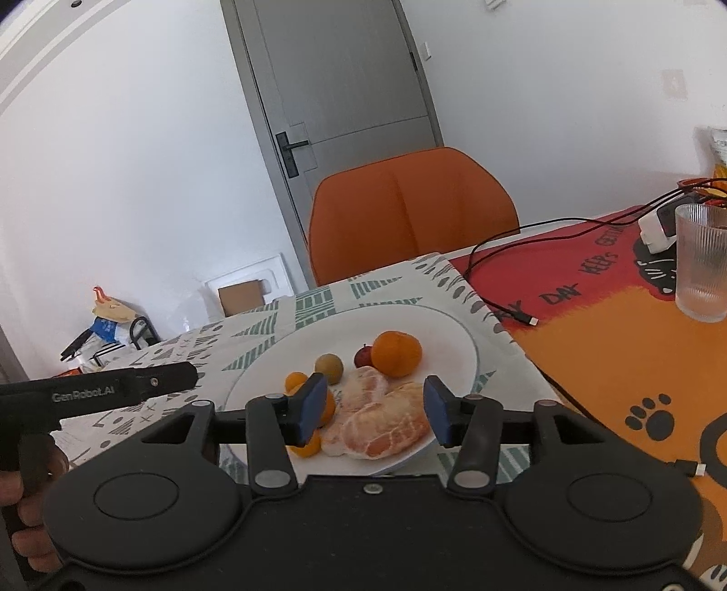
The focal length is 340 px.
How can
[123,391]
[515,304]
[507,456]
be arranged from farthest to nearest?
1. [515,304]
2. [507,456]
3. [123,391]

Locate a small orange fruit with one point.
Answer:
[296, 381]

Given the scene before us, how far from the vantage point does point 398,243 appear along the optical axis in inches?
29.87

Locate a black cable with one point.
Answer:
(522,315)

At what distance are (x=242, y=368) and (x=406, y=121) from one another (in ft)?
5.02

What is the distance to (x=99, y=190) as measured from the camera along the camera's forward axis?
134.2cm

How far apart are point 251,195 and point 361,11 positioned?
1122mm

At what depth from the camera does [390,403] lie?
8.40 inches

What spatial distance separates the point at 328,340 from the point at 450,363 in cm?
13.2

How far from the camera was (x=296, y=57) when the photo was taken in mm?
1301

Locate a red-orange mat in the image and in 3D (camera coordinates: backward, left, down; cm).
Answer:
[613,318], at (-27.0, -23.2, 1.8)

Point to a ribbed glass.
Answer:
[701, 263]

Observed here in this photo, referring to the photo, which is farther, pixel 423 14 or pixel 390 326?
pixel 423 14

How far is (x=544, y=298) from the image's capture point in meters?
0.34

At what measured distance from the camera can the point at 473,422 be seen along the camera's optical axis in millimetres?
80

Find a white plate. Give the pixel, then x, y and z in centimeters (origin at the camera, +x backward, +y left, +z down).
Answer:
[445,328], at (-27.4, -5.9, 2.3)

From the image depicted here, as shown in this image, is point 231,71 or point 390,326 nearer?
point 390,326

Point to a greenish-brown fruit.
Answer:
(329, 365)

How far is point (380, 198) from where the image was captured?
74.8cm

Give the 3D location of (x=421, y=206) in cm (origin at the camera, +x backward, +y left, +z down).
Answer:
(-75.9, -11.0, -21.6)

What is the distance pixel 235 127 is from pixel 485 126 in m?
1.14

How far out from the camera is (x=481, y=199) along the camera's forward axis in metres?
0.70

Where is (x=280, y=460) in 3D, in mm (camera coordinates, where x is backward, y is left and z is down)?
(-62, 19, 33)
